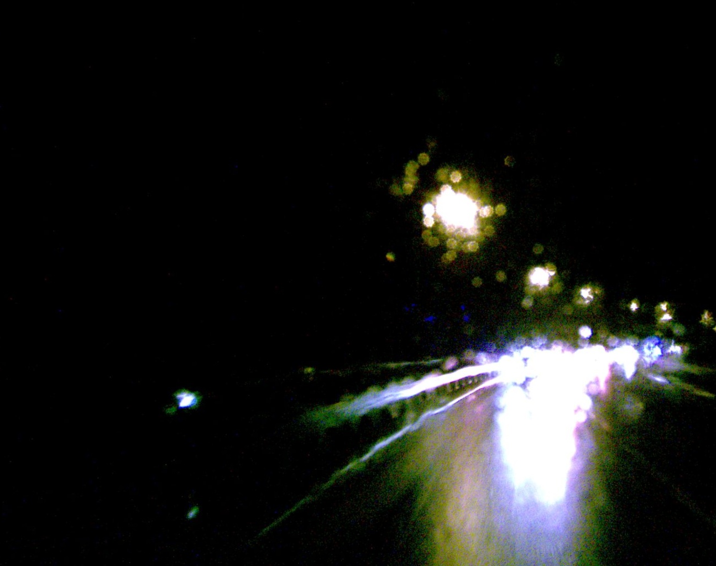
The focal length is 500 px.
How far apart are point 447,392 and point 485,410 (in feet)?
15.6

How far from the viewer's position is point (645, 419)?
375 inches

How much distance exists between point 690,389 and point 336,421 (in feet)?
44.1

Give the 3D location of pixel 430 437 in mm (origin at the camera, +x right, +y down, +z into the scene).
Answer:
(1269, 2851, 9135)

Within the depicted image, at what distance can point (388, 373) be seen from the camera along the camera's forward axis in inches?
787

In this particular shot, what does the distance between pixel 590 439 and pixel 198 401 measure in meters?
6.47

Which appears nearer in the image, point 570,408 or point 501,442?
point 501,442

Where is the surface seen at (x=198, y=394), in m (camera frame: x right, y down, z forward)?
(-2.45, 1.77, 8.71)

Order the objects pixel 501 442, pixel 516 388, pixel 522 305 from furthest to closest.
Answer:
pixel 522 305
pixel 516 388
pixel 501 442

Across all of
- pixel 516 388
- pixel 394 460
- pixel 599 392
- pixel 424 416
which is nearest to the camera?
pixel 394 460

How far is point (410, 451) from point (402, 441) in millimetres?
1024

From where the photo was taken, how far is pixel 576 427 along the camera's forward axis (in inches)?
354

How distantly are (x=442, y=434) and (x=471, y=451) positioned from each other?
1.84 meters

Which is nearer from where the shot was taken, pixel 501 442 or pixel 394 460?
pixel 394 460

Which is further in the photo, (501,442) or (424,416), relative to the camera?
(424,416)

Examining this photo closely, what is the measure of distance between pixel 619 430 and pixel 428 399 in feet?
23.2

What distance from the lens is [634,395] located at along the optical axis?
47.6 feet

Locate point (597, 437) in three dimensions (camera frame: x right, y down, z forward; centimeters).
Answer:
(410, 267, 795)

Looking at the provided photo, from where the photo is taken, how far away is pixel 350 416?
27.8 ft

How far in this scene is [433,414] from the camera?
1225 cm

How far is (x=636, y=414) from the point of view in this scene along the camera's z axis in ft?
34.3

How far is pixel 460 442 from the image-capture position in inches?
336

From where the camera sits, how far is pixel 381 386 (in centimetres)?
1915
